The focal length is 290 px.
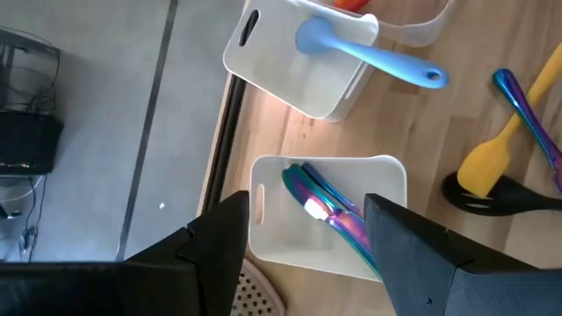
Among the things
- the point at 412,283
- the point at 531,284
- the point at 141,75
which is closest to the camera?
the point at 531,284

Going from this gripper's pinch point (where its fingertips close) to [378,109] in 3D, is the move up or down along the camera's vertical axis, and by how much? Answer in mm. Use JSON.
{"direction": "up", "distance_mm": 90}

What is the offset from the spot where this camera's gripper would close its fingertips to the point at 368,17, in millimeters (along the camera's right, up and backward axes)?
(91, 188, -223)

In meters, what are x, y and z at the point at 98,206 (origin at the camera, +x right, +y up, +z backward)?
(-1.339, -0.336, -2.050)

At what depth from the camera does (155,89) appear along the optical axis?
6.005ft

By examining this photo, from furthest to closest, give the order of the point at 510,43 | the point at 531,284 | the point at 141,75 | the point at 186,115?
1. the point at 141,75
2. the point at 186,115
3. the point at 510,43
4. the point at 531,284

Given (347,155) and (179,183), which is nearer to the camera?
(347,155)

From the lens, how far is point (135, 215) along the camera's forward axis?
186.8 cm

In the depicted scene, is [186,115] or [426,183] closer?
[426,183]

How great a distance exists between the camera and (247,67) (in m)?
0.450

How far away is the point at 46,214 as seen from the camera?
2.338 m

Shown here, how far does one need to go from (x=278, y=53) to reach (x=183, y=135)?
4.476ft

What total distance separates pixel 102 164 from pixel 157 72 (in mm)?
810

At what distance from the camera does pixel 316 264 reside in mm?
346

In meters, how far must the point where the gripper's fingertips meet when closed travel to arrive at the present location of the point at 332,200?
0.270

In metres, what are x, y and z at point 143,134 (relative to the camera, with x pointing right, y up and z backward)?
(-0.916, 0.169, -1.862)

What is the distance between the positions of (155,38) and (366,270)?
202.1 cm

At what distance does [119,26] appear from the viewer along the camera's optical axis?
2.034 meters

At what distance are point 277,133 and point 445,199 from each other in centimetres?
25.7

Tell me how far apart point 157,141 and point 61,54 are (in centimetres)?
142.1

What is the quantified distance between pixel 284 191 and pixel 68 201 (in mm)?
2456

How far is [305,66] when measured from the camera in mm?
443

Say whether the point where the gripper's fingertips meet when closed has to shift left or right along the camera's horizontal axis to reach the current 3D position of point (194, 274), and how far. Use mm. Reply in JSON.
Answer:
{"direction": "left", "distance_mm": 28}

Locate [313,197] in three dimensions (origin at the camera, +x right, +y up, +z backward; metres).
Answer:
(0.042, -0.051, -0.389)

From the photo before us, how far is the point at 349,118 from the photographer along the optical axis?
1.358ft

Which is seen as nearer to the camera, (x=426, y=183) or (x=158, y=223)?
(x=426, y=183)

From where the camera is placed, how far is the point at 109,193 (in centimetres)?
199.9
